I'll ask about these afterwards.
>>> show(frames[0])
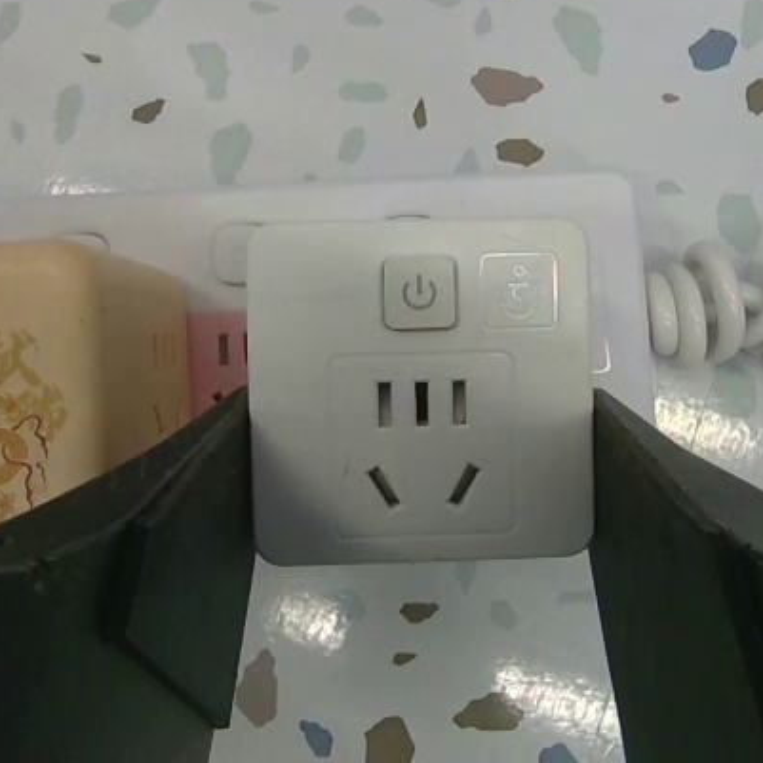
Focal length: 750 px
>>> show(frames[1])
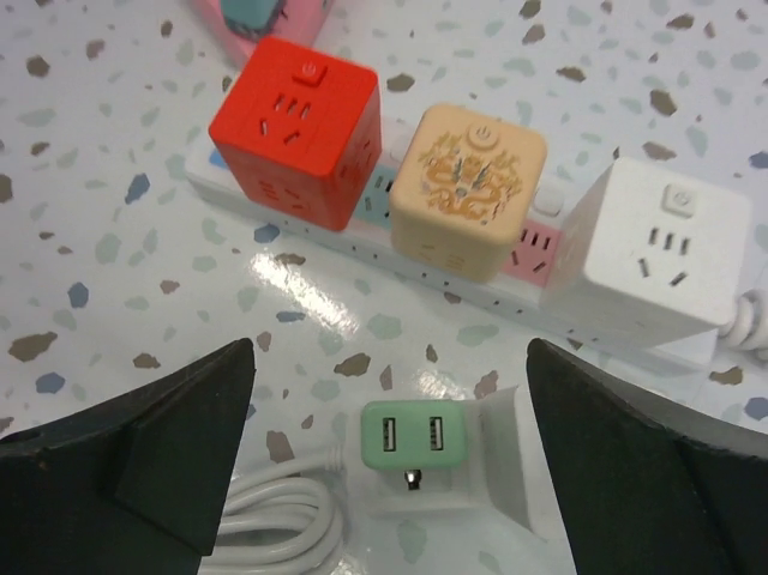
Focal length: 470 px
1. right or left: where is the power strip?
Right.
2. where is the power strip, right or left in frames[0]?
Left.
